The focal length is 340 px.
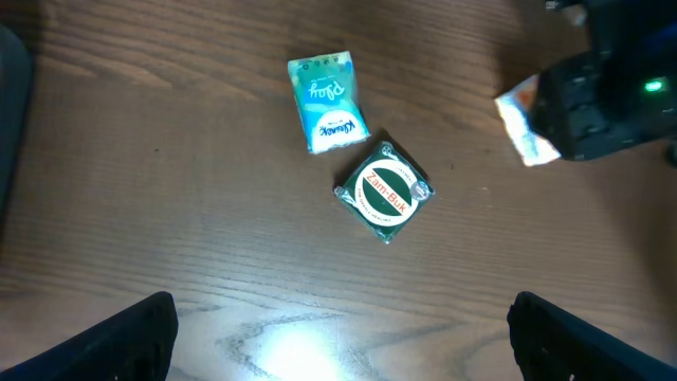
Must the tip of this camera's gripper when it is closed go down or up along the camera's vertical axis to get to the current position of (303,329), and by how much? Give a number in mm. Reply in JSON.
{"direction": "down", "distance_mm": 90}

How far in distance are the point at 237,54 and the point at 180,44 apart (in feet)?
0.158

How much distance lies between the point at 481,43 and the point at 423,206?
0.165 m

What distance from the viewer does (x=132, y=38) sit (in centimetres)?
28.7

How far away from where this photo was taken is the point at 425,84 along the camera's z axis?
0.319m

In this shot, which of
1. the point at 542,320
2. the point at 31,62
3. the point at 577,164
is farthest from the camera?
the point at 577,164

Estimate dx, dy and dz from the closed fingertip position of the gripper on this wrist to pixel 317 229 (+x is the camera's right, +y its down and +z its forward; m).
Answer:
(-0.021, 0.000, 0.212)

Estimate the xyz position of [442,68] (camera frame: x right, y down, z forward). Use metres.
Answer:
(0.094, -0.115, 0.321)

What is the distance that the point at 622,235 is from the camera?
34.5 centimetres

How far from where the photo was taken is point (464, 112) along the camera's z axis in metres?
0.324

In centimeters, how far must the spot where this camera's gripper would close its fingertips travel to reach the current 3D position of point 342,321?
23.1

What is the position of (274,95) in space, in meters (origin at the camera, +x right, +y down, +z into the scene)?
(-0.059, -0.084, 0.302)

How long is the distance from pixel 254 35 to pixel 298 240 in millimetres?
185

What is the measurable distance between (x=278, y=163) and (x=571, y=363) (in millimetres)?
263

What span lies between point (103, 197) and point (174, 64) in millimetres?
127

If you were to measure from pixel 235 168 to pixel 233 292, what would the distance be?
10.8 cm

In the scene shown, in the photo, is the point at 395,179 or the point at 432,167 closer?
the point at 395,179

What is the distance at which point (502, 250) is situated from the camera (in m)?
0.329

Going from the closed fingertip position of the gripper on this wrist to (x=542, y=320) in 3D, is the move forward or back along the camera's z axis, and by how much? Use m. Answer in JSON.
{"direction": "back", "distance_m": 0.018}

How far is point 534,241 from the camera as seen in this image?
33.4 cm

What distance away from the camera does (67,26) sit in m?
0.281

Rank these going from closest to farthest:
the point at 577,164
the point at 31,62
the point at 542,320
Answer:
the point at 542,320, the point at 31,62, the point at 577,164

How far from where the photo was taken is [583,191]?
34.0cm

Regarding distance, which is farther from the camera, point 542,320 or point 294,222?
point 294,222

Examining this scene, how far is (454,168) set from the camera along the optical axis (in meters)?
0.323

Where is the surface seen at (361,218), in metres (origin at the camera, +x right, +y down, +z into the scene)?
(0.016, 0.023, 0.289)

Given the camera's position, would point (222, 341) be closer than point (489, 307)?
Yes
